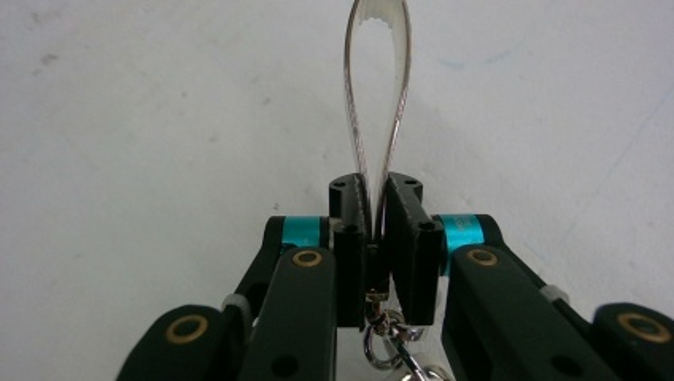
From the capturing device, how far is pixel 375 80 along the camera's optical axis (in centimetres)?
17.8

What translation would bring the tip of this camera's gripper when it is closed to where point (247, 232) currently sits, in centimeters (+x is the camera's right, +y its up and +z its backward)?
(-4.9, -1.3, -4.4)

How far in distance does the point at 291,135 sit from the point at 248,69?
0.047m

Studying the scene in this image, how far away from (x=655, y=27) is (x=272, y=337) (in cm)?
24.5

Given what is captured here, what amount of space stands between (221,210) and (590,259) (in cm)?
16.4

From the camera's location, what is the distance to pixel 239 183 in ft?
0.536

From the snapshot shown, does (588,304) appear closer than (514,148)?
Yes

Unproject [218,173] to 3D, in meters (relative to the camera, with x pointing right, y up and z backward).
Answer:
(-0.057, 0.008, -0.165)

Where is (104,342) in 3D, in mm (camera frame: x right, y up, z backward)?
(-98, -64, -144)

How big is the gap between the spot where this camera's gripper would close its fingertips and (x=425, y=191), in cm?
5.7

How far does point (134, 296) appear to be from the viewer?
14.9 cm

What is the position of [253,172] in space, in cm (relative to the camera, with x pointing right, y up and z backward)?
(-4.0, 0.8, -16.5)

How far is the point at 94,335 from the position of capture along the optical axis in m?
0.145

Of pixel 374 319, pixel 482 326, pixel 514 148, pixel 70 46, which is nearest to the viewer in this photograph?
pixel 482 326

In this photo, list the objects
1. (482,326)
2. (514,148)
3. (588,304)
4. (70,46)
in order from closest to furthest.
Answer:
(482,326), (588,304), (514,148), (70,46)

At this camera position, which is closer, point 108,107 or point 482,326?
point 482,326

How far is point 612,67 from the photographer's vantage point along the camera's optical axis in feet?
0.574

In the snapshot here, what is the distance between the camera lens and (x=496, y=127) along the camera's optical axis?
167 millimetres

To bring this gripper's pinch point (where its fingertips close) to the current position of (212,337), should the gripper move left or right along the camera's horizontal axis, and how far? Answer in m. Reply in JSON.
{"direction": "left", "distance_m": 0.028}

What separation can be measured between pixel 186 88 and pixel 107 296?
107 mm

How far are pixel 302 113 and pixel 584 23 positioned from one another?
15.9 cm

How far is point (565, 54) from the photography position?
0.585ft

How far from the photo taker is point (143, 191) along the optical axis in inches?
6.46

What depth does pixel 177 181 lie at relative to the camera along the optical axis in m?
0.165

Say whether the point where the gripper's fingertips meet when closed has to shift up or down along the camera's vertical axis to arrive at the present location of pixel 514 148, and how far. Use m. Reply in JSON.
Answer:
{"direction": "up", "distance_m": 0.026}

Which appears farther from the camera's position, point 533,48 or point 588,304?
point 533,48

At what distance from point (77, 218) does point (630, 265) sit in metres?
0.248
